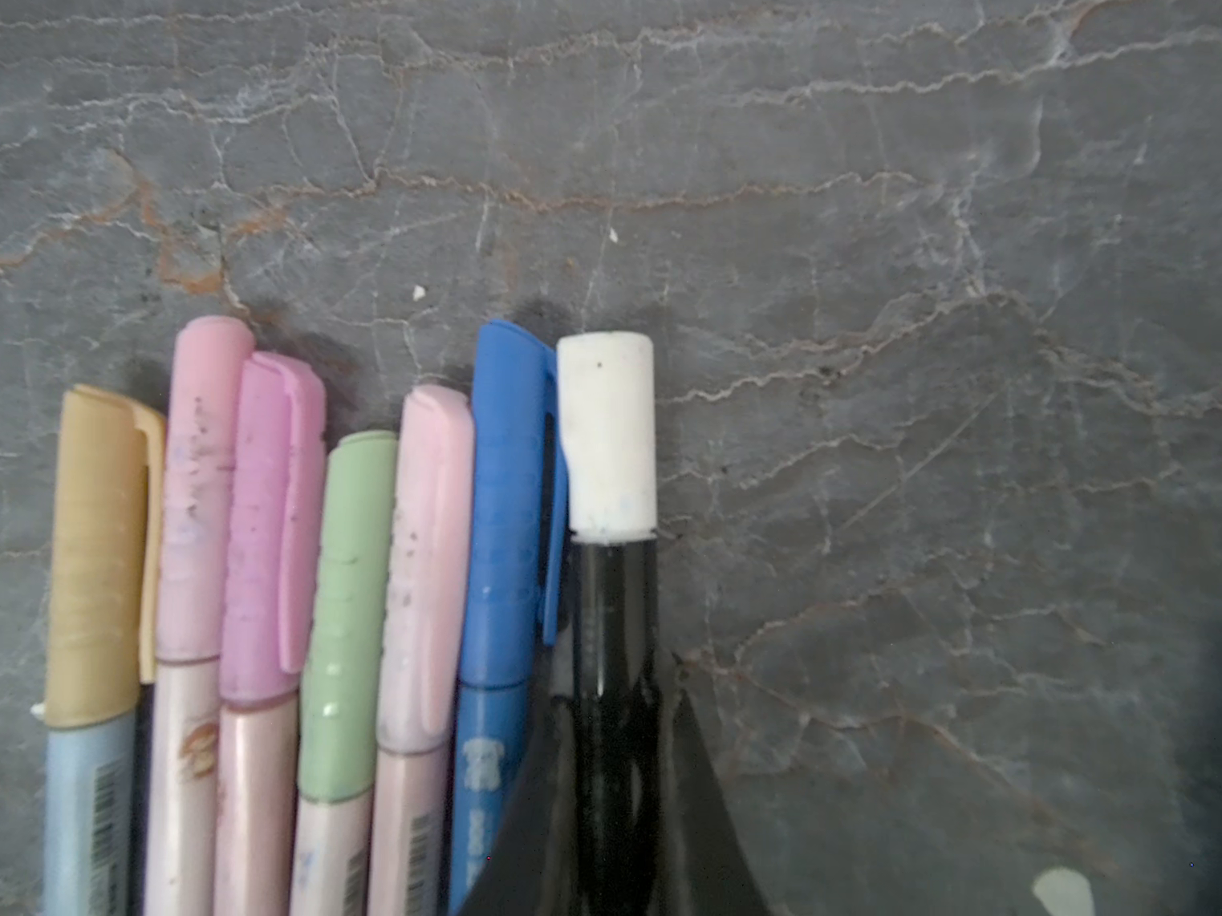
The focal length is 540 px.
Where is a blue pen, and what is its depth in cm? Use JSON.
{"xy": [503, 499], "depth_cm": 9.0}
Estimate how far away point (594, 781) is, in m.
0.082
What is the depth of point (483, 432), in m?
0.090
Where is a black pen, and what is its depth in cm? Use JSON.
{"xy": [613, 613], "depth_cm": 8.5}
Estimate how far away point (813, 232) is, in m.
0.099
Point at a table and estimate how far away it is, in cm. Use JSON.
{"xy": [992, 207], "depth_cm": 9.7}
